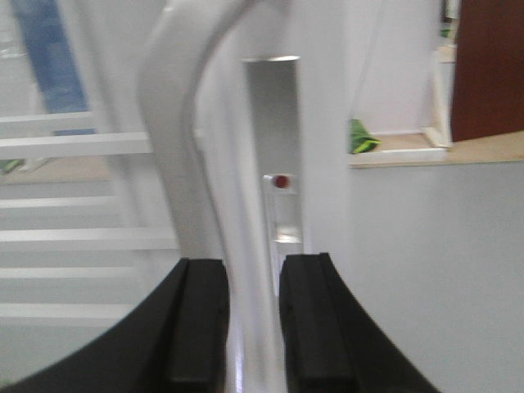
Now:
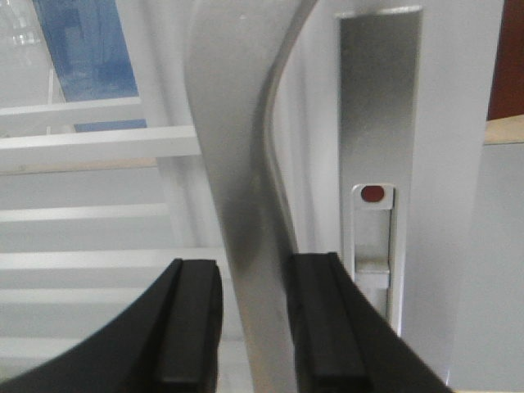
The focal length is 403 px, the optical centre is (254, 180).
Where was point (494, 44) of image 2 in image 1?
[349, 78]
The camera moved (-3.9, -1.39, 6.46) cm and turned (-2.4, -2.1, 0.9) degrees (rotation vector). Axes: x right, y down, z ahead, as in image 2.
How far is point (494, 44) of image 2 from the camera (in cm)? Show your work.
Same point in image 1: (349, 78)
Lens distortion: small
With the camera's turn undone = (349, 78) rotated by (2.4, 2.1, -0.9) degrees = (364, 57)
Disparity in x = 364 − 494 = -130 px
Pixels from centre = 364 − 254 = 110 px
Depth = (focal length × move right − pixels from centre × move ahead) ÷ disparity = (403 × (-3.9) − 110 × 6.46) ÷ (-130) = (-1571.7 − 710.6) ÷ (-130) = -2282.3 ÷ (-130) = 17.6 cm
